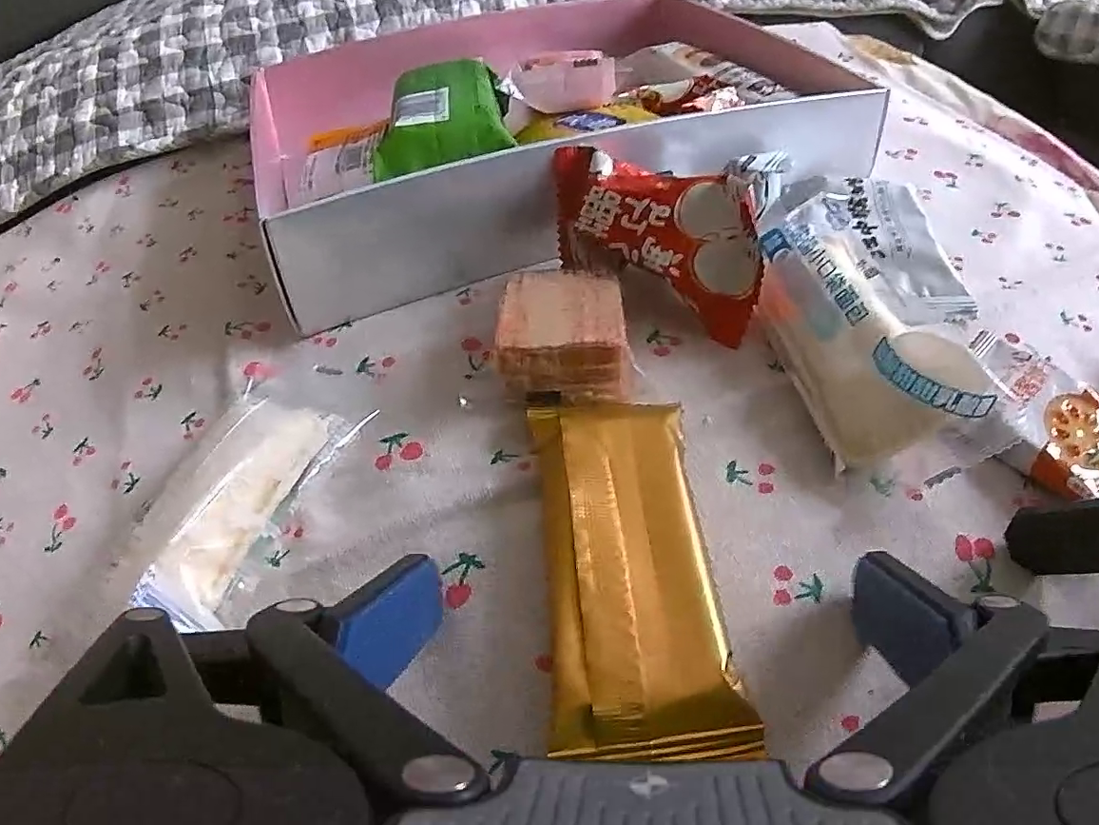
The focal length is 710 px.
1. in this photo, which way does the pink box at pixel (446, 244) have to slide to end up at the long white packet at pixel (871, 345): right or left?
Right.
2. Does the wafer block at pixel (562, 331) measure narrower than 5 centimeters?
Yes.
3. If the robot picked up the red packet at pixel (662, 241), which way would it have to carry it in the image to reach the gold wrapped bar, down or up?
Down.
4. Pretend the robot grabs the wafer block at pixel (562, 331) and brings it to the long white packet at pixel (871, 345). Does the gripper carry it left or right in the frame?
Right.
5. When the pink box at pixel (446, 244) is the comparison point, does the gold wrapped bar sit closer to the camera or farther from it?
Closer.
